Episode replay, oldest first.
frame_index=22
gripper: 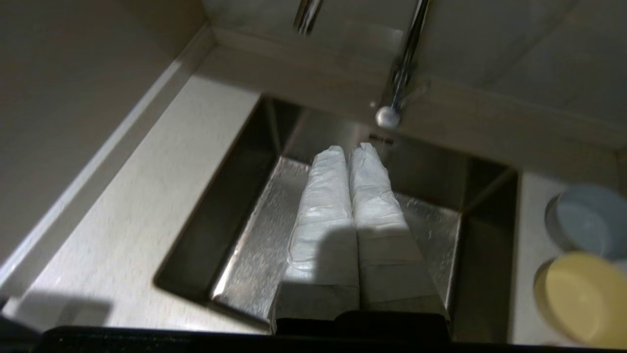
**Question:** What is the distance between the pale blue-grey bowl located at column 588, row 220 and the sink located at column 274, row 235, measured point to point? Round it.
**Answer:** 58 cm

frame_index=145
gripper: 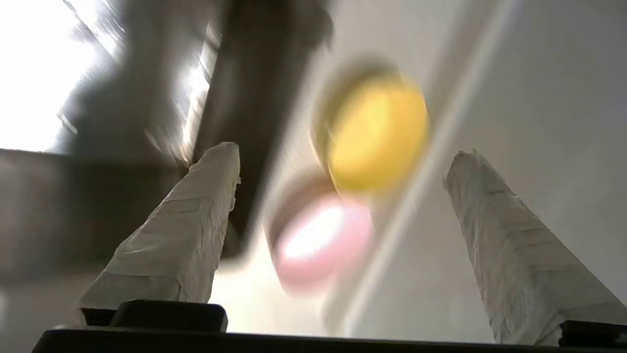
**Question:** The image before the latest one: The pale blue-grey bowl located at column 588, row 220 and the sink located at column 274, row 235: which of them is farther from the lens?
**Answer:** The sink

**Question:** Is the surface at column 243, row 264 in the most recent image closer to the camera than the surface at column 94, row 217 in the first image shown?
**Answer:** Yes

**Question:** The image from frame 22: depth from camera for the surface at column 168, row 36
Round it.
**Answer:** 59 cm

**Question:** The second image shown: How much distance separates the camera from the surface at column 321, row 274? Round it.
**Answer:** 38 cm

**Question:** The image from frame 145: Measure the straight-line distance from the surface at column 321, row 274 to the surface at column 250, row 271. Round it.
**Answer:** 9 cm

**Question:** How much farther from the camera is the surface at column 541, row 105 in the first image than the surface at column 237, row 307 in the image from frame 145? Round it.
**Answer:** 19 cm

